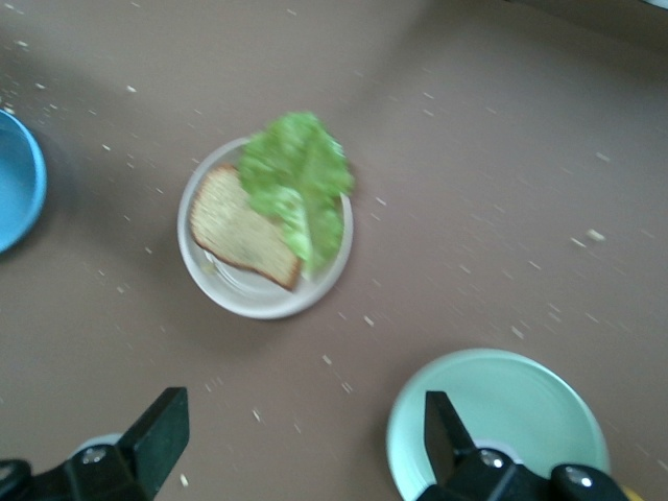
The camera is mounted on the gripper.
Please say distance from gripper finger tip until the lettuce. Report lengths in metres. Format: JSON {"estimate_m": 0.292}
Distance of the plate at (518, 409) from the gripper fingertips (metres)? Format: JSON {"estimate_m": 0.322}
